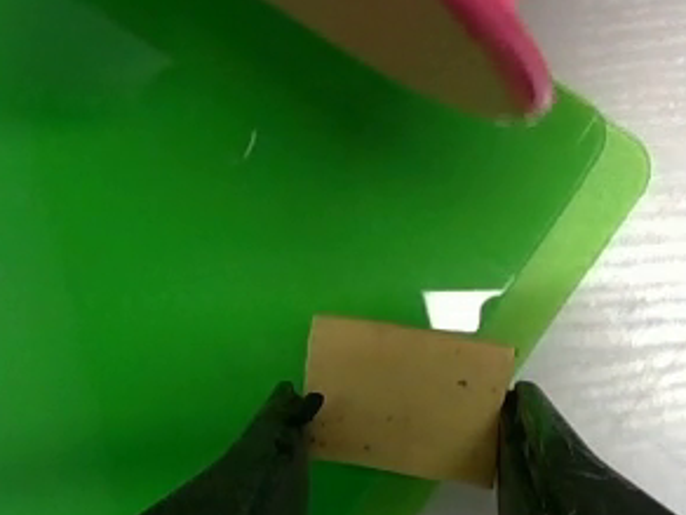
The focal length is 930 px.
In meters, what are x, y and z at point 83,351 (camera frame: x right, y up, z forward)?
(-0.047, -0.017, 0.171)

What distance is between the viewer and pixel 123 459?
0.548 ft

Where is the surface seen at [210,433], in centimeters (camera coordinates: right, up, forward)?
(-2.3, -3.1, 16.5)

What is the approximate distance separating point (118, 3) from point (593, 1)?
0.089 meters

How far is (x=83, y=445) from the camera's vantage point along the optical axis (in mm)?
169

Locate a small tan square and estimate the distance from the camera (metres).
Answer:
(405,396), 0.134 metres

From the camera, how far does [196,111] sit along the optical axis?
0.173 meters

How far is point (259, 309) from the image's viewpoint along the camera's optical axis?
0.166 m

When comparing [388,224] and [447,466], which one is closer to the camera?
[447,466]

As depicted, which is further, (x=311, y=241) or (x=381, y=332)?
(x=311, y=241)

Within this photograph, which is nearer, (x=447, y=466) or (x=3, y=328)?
(x=447, y=466)

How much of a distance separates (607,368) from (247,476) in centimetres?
7.5

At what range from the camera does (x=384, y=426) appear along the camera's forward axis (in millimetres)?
135

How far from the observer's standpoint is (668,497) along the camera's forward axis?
0.492 feet

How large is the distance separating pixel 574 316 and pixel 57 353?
0.093 metres

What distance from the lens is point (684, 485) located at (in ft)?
0.492

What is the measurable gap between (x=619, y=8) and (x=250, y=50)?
68 millimetres

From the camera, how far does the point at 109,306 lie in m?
0.171
